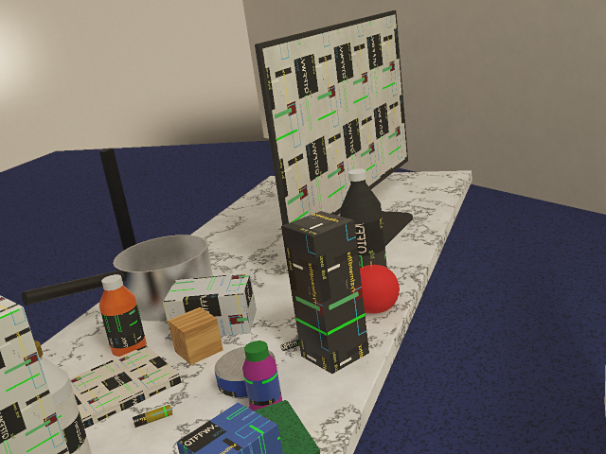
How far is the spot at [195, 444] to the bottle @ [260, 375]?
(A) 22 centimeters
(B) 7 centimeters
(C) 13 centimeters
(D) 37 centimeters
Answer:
(A) 22 centimeters
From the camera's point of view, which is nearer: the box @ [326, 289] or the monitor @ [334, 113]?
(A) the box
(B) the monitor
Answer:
(A) the box
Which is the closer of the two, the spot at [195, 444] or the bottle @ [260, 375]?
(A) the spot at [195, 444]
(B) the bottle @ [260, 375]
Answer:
(A) the spot at [195, 444]
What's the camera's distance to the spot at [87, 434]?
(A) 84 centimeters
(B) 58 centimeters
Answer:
(A) 84 centimeters
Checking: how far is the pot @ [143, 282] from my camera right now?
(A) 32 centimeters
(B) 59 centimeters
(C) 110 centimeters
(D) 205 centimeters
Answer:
(C) 110 centimeters
